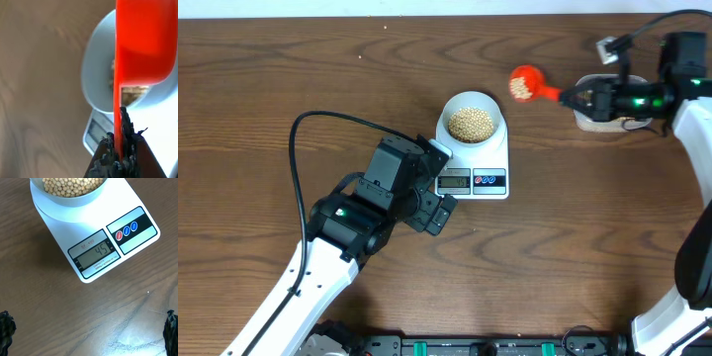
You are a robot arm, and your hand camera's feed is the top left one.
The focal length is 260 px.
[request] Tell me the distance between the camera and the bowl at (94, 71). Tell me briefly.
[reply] The depth of the bowl at (94, 71) is 317 millimetres.
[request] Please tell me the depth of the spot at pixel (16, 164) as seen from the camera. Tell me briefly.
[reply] The spot at pixel (16, 164) sits 585 millimetres from the camera.
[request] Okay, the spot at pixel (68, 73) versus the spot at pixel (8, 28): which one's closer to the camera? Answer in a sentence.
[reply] Between the spot at pixel (68, 73) and the spot at pixel (8, 28), the one that comes first in depth is the spot at pixel (68, 73).
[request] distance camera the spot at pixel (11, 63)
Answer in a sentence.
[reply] The spot at pixel (11, 63) appears at a camera distance of 739 millimetres.
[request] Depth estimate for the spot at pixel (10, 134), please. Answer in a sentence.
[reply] The distance from the camera to the spot at pixel (10, 134) is 642 millimetres.
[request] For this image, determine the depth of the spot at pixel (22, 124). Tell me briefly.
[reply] The depth of the spot at pixel (22, 124) is 603 millimetres.
